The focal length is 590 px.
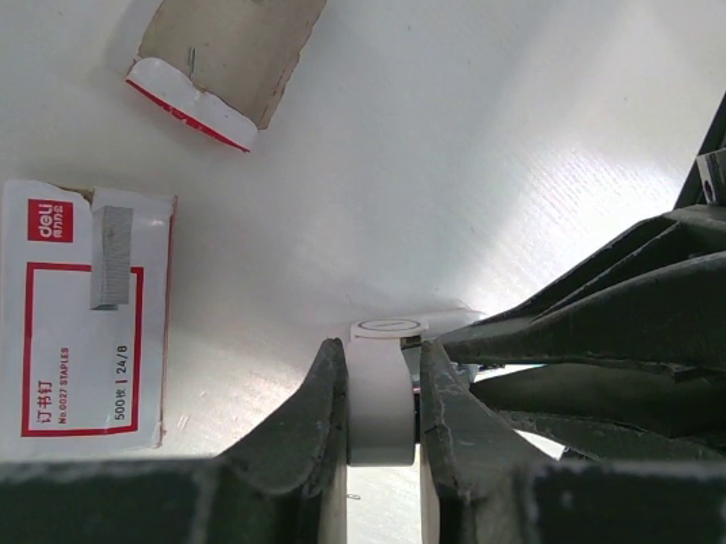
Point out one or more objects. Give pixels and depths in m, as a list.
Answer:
- red-and-white box (81, 349): 0.147 m
- white table (522, 106): 0.231 m
- stapler (379, 397): 0.132 m
- torn cardboard tray (237, 25): 0.176 m

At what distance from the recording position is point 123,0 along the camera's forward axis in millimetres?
162

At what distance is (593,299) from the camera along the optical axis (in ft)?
0.41

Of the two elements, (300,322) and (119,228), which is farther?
(300,322)

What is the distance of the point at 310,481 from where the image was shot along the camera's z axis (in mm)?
63

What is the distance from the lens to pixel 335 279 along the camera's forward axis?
0.647 ft

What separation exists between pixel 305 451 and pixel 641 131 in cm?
24.9

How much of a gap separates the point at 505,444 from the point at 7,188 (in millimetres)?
128

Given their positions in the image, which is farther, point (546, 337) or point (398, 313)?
point (398, 313)

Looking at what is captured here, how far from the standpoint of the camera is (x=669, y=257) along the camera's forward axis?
0.14 m

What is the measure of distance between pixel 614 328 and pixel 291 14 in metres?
0.13

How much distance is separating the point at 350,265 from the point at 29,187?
0.10m

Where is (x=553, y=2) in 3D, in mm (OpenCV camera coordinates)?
(78, -110, 235)

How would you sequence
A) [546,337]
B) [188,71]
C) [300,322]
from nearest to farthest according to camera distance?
[546,337] < [188,71] < [300,322]

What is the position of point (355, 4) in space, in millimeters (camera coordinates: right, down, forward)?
(-2, -88, 194)

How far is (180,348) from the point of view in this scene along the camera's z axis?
0.17 meters

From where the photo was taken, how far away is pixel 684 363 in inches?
4.03

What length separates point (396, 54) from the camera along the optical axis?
0.664 feet
